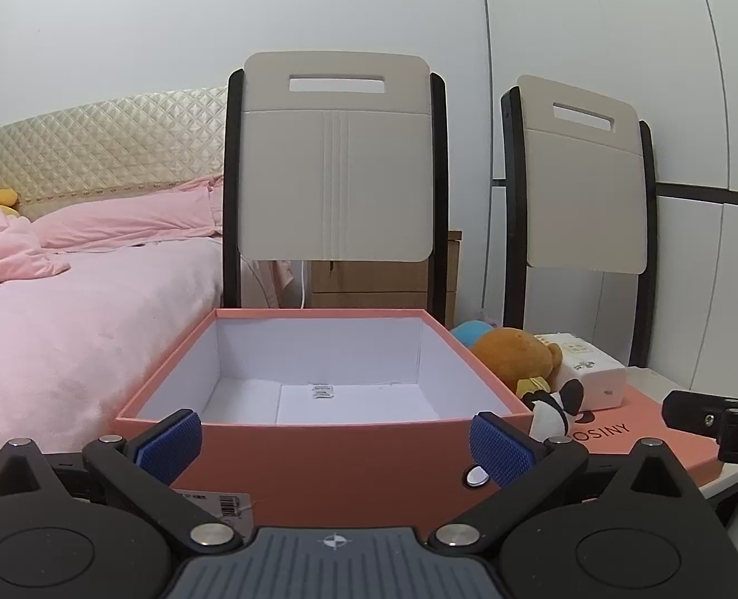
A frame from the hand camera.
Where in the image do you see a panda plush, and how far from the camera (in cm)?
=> <557, 405>, 36.6 centimetres
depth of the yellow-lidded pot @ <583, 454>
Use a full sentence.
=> I don't see the yellow-lidded pot anywhere in the frame.
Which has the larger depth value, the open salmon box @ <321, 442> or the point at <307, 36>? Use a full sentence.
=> Comparing how far the open salmon box @ <321, 442> and the point at <307, 36> are from the camera, the farther is the point at <307, 36>.
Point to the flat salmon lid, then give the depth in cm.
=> <638, 416>, 43.8 centimetres
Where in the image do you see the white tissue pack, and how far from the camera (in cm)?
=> <588, 370>, 44.7 centimetres
